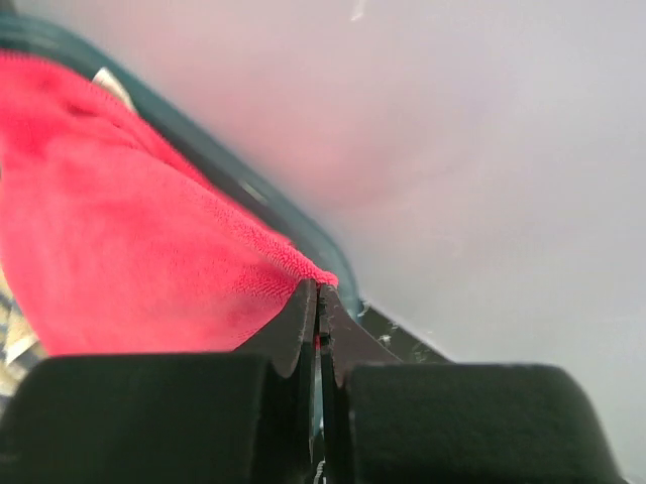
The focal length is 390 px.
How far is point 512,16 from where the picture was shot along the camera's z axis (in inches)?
6.13

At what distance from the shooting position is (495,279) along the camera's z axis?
29.0cm

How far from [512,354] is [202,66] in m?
0.351

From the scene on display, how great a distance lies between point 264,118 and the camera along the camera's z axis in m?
0.265

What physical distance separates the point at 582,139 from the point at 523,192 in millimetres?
43

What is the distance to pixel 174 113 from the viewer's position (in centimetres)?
29.2

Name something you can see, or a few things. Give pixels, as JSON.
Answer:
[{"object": "red-pink towel", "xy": [131, 242]}]

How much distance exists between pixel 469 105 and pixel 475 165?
0.038 m

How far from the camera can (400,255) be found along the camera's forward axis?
32.0 centimetres

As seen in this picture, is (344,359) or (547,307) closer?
(344,359)

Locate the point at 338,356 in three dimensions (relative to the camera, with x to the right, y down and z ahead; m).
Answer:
(0.003, 0.022, 0.080)

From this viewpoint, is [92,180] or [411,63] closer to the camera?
[411,63]

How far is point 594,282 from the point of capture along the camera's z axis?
248 mm

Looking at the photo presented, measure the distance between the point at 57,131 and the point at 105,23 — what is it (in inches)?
3.40

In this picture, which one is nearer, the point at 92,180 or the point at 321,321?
the point at 321,321

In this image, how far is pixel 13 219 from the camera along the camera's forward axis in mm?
235

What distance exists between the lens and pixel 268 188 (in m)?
0.303

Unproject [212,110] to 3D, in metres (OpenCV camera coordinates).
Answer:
(-0.081, -0.097, 0.282)
